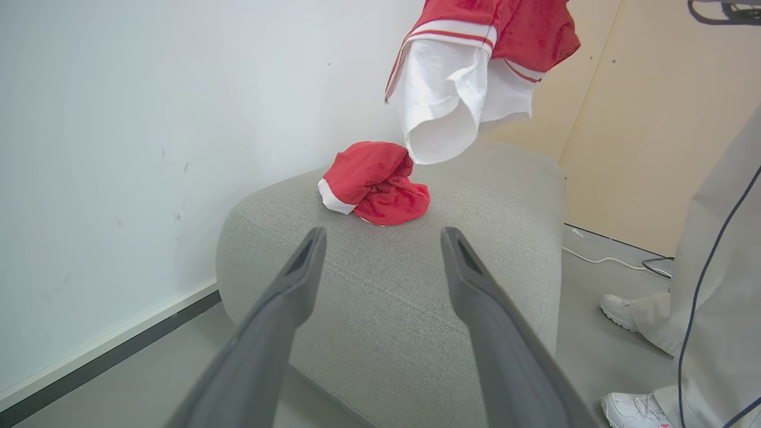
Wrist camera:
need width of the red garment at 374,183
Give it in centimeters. 12.2 centimeters.
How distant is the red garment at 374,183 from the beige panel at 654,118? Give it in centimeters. 138.1 centimeters.
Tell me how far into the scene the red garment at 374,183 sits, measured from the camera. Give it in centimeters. 43.9 centimeters.
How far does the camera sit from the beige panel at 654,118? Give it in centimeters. 112.6 centimeters.
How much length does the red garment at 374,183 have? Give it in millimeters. 178 millimeters.
